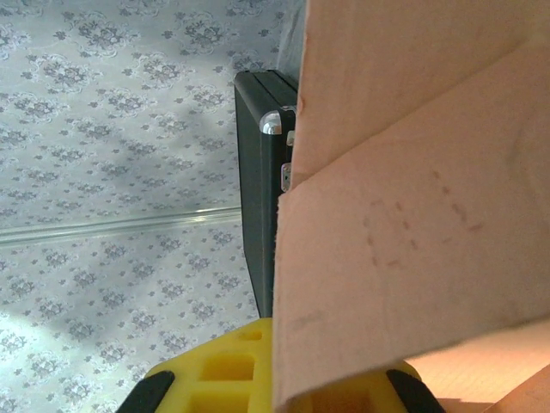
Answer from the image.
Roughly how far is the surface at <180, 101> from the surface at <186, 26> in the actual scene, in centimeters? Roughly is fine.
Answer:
13 centimeters
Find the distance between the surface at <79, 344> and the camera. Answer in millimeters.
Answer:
696 millimeters
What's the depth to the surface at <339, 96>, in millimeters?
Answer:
99 millimeters
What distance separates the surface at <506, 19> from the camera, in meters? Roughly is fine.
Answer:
0.08 meters
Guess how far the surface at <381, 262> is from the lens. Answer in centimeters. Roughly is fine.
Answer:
7 centimeters
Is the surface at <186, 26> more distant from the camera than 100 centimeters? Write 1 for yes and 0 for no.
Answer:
0
